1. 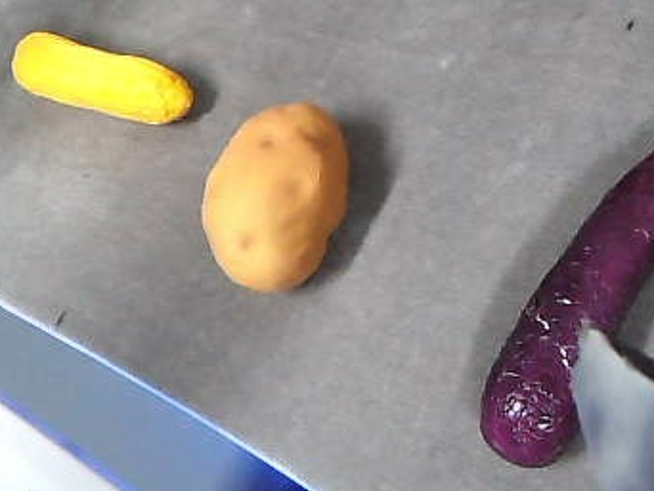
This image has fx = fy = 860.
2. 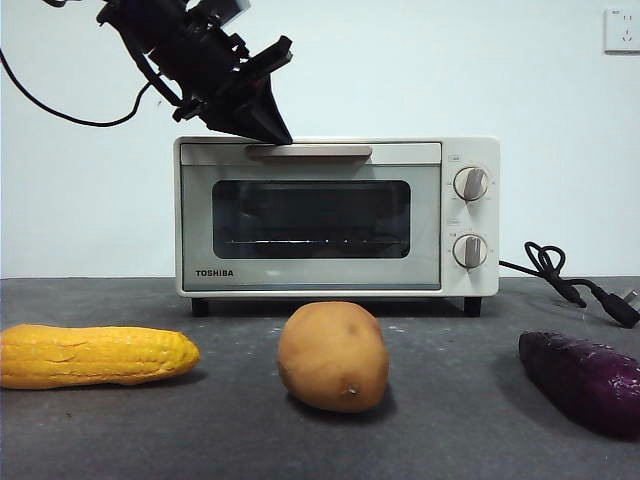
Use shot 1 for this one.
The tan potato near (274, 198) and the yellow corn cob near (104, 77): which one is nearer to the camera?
tan potato
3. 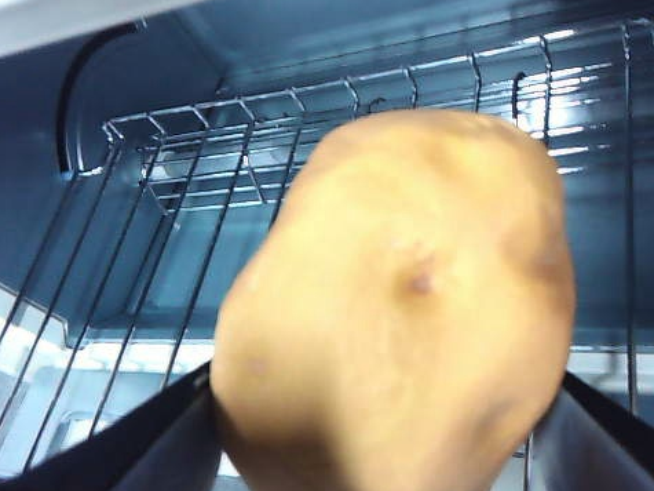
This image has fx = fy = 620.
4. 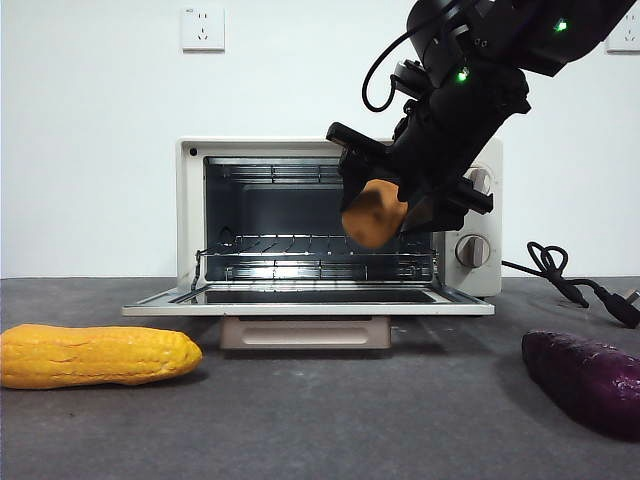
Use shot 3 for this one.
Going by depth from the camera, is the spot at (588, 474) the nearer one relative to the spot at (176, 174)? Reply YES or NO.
YES
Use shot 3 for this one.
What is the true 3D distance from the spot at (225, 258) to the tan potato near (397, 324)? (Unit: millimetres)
219
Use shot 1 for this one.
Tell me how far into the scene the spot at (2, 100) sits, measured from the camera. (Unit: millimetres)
555
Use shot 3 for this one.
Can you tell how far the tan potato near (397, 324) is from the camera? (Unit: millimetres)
88
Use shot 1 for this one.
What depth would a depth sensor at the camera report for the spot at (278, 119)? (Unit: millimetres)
399
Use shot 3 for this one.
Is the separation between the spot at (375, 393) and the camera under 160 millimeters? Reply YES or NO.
YES
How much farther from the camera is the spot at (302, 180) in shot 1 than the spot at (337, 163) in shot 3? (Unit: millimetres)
284
